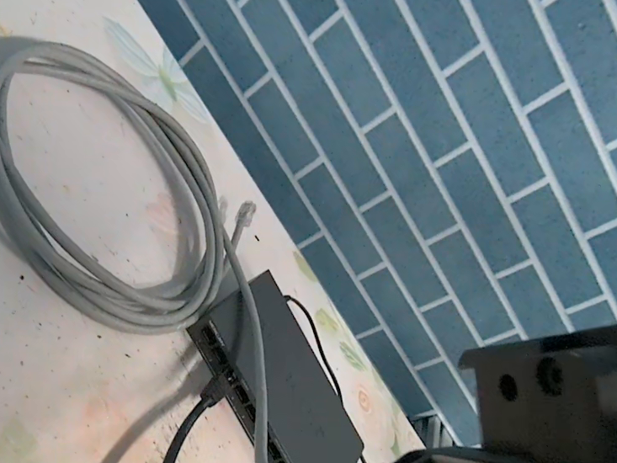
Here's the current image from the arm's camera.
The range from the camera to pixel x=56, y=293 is 298 millimeters.
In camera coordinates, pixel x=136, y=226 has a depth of 382 millimeters.
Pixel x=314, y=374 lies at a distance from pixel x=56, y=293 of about 219 millimeters.
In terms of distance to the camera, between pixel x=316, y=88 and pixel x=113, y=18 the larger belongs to pixel x=316, y=88.
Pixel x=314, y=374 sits 445 millimeters from the camera.
